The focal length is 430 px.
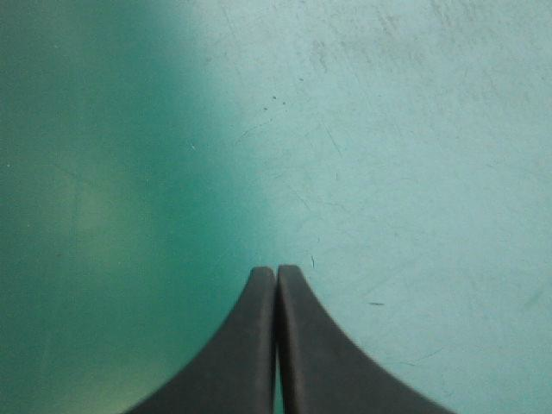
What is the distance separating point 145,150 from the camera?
0.359m

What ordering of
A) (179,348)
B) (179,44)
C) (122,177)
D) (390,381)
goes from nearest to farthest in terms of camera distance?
(390,381)
(179,348)
(122,177)
(179,44)

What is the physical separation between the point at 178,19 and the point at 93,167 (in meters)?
0.173

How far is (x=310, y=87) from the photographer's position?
37.1 cm

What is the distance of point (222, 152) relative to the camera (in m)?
0.352

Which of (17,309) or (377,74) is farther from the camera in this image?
(377,74)

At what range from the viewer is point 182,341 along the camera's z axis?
289mm

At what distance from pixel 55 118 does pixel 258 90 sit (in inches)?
7.17

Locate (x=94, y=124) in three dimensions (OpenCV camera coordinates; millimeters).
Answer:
(-156, -54, 376)

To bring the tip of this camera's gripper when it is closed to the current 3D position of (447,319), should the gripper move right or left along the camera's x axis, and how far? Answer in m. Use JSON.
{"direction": "right", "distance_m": 0.112}

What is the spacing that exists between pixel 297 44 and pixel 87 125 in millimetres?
202

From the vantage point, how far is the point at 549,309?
0.904ft

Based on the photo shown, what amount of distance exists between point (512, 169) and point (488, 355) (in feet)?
0.447

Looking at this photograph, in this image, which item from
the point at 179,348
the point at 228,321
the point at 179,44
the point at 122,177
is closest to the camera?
the point at 228,321

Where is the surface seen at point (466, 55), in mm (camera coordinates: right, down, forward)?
(166, -112, 370)

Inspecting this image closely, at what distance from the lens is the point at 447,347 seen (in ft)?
0.892

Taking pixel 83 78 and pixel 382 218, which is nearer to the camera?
pixel 382 218

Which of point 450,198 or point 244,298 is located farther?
point 450,198

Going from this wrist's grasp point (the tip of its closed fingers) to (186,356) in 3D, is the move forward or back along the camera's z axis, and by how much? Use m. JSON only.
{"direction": "forward", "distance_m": 0.164}

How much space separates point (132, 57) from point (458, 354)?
1.194 feet

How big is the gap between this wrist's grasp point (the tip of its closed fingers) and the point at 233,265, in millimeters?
193

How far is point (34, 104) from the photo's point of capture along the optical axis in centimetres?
39.2

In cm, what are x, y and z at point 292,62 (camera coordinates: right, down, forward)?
(1.8, -11.2, 38.6)

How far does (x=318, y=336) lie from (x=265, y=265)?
8.97 inches

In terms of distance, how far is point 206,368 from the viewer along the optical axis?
71mm

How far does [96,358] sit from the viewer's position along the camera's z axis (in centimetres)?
29.0

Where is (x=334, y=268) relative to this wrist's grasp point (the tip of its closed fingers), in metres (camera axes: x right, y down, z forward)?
(0.042, 0.027, 0.180)
